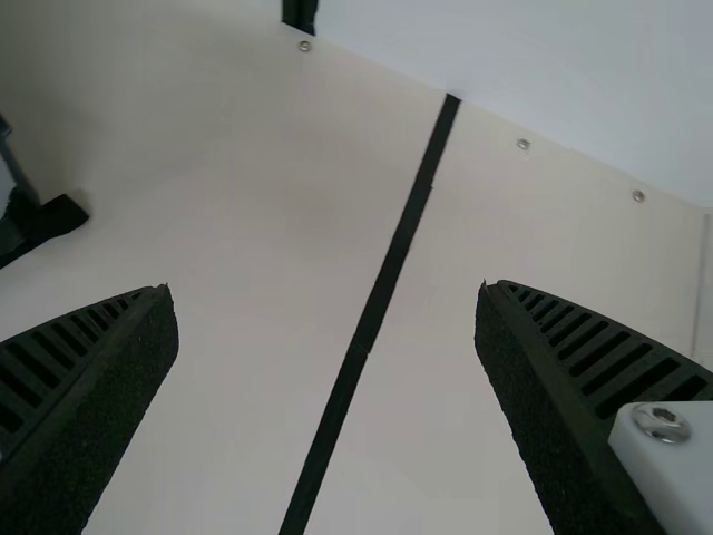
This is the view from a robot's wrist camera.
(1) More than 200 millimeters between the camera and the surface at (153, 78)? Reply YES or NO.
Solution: YES
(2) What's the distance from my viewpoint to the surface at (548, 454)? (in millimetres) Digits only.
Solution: 74
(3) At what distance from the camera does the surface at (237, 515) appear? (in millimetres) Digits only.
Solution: 327
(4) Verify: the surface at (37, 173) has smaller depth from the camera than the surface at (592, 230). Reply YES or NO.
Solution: YES
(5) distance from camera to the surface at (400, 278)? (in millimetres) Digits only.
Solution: 403
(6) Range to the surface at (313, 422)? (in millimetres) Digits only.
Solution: 355
